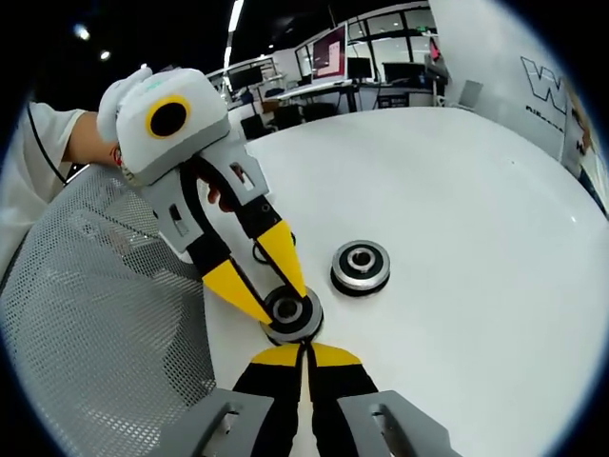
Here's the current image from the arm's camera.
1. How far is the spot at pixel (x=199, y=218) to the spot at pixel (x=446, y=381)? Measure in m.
0.195 m
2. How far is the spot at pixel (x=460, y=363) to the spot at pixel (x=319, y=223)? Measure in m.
0.176 m
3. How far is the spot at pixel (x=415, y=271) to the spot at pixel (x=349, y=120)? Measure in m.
0.506 m
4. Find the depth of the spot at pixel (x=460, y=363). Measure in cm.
8.5 cm
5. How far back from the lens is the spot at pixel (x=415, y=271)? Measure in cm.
14.1 cm
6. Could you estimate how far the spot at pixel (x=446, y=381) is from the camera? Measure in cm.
8.0 cm
